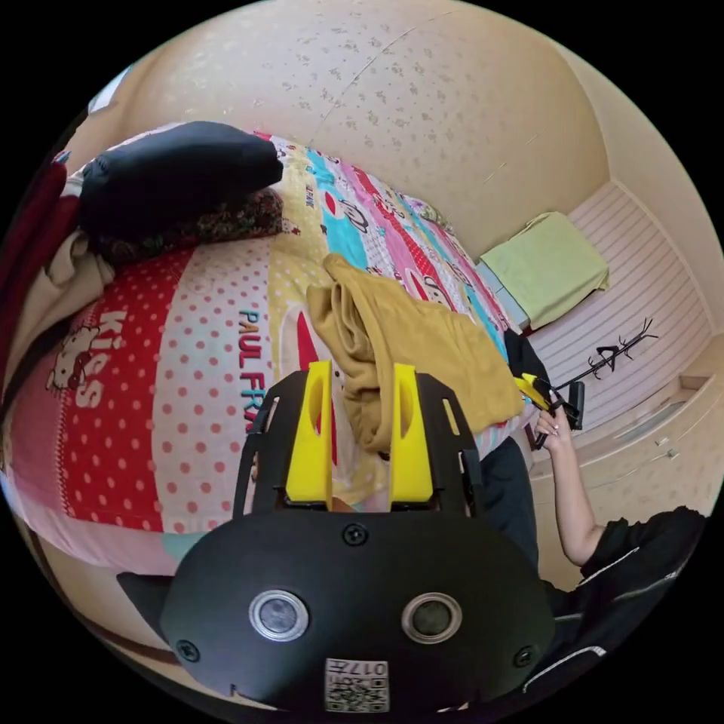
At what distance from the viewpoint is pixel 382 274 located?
46.2cm

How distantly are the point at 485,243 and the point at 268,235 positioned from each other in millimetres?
2383

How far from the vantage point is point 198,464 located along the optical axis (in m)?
0.123

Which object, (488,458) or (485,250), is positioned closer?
(488,458)

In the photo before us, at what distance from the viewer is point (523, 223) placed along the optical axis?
159.5 cm

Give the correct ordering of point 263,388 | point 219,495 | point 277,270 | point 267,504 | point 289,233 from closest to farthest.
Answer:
point 267,504 < point 219,495 < point 263,388 < point 277,270 < point 289,233

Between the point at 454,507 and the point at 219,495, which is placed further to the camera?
the point at 219,495

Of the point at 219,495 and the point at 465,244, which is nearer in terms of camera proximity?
the point at 219,495

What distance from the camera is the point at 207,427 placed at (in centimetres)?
14.0

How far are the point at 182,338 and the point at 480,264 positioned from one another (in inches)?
103.42

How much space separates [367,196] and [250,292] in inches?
36.70

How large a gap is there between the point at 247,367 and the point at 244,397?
0.030 metres

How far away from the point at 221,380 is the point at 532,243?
2.739m

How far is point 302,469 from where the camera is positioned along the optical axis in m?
0.067

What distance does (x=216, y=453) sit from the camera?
0.136m

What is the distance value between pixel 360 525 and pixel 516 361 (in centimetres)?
85.4

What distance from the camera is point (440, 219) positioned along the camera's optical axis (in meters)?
1.297

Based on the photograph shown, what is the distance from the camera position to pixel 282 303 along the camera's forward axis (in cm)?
24.8

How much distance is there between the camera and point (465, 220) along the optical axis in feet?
5.072

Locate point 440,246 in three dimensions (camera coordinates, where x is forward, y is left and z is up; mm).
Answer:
(1015, -414, 672)

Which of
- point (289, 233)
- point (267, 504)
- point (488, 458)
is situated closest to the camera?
point (267, 504)

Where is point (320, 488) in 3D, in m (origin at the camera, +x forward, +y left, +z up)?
(0.062, 0.015, -0.039)

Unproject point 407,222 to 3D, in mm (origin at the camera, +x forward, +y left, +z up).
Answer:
(872, -202, 700)
